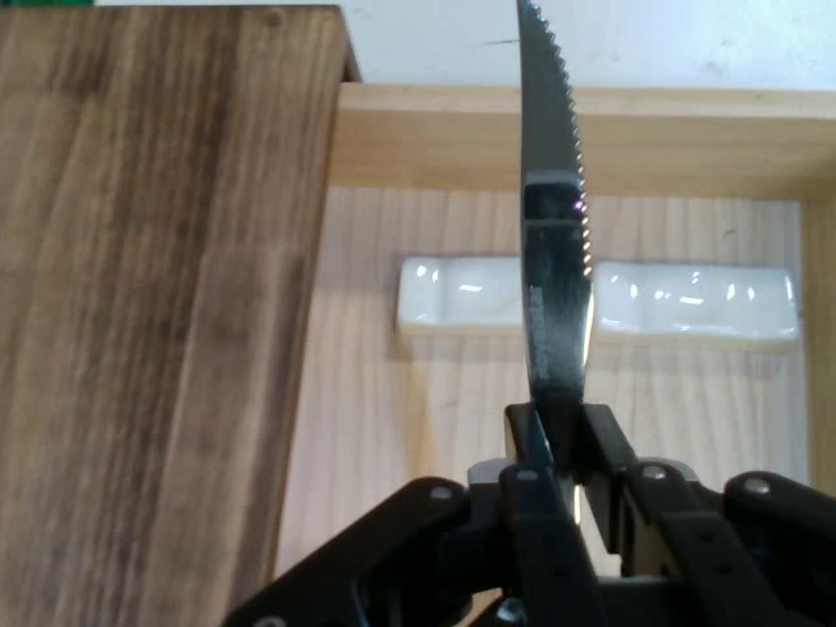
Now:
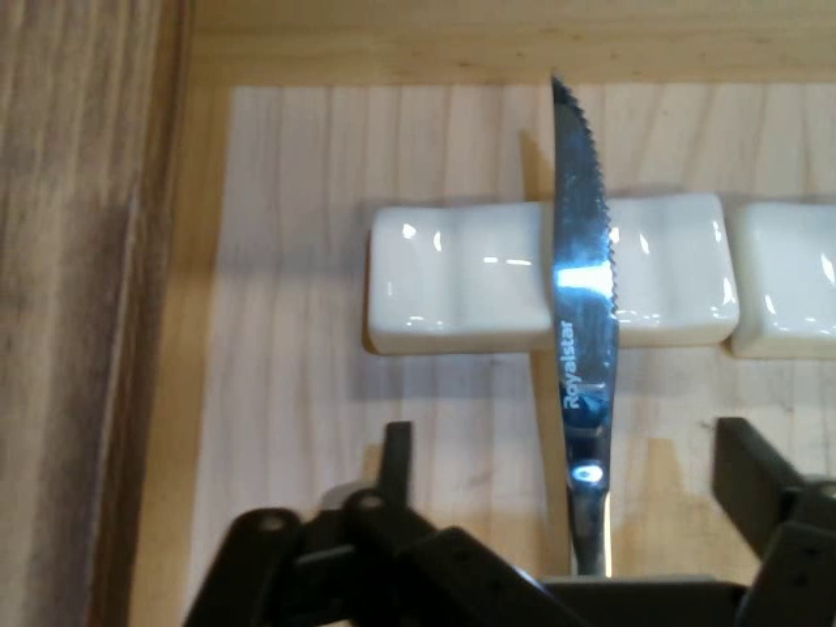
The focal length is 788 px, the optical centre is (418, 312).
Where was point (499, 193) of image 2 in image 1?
[472, 251]
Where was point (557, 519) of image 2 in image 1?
[492, 426]
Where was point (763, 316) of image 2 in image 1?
[601, 322]
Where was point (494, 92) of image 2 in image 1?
[472, 194]
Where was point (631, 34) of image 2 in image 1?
hidden
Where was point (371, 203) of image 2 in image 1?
[401, 253]
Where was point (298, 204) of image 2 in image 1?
[360, 252]
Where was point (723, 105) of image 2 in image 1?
[597, 208]
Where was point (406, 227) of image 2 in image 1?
[420, 268]
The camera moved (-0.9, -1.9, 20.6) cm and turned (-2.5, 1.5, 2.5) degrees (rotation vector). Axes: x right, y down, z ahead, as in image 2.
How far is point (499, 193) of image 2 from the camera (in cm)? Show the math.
Same point in image 1: (472, 251)
Lens distortion: small
Corrected for the turn = (472, 251) rotated by (2.5, -1.5, -2.5) degrees = (448, 215)
Disparity in x = 448 - 499 = -51 px
Pixels from centre = 448 - 418 = 30 px
Depth = (focal length × move right - pixels from centre × move ahead) / disparity = (788 × (-0.9) - 30 × 20.6) / (-51) = (-709.2 - 618) / (-51) = -1327.2 / (-51) = 26.0 cm
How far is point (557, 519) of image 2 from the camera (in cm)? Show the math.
Same point in image 1: (492, 426)
Lens distortion: small
Corrected for the turn = (492, 426) rotated by (2.5, -1.5, -2.5) degrees = (475, 388)
Disparity in y = 388 - 519 = -131 px
Pixels from centre = 388 - 312 = 76 px
Depth = (focal length × move down - pixels from centre × move ahead) / disparity = (788 × (-1.9) - 76 × 20.6) / (-131) = (-1497.2 - 1565.6) / (-131) = -3062.8 / (-131) = 23.4 cm
